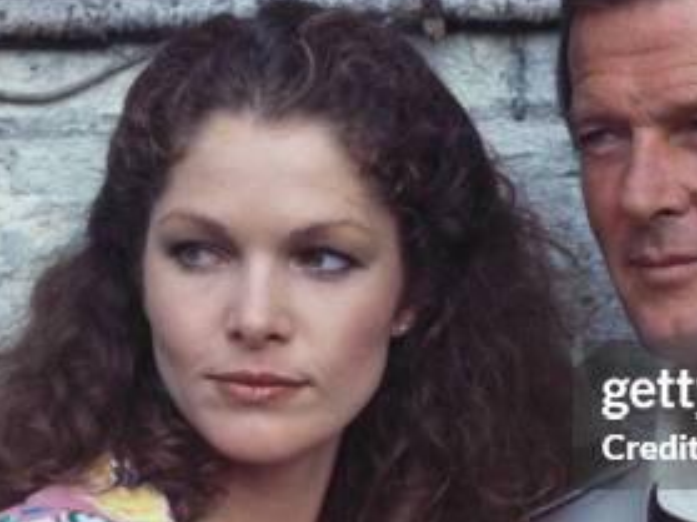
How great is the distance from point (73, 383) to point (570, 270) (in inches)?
27.4

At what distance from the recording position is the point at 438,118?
2.66m

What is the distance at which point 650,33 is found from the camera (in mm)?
2597

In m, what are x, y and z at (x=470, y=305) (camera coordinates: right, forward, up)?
(0.14, 2.77, -0.05)

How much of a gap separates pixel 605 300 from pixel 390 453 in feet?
1.41

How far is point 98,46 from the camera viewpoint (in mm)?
2932

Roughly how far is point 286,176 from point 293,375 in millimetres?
205

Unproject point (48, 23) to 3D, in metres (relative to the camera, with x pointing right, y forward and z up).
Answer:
(-0.36, 2.91, 0.28)

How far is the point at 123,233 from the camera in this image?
2.63 m

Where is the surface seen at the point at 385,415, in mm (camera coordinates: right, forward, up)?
(43, 2764, -177)

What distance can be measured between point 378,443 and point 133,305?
323mm

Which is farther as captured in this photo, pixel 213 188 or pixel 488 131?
pixel 488 131

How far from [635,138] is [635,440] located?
1.22 ft

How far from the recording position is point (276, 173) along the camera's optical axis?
2.46 meters

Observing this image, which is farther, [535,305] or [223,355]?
[535,305]

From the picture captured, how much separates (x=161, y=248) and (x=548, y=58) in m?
0.66

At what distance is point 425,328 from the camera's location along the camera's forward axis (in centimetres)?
274

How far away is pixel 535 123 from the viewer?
293 cm

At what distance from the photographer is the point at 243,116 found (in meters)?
2.51

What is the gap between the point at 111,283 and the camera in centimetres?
267
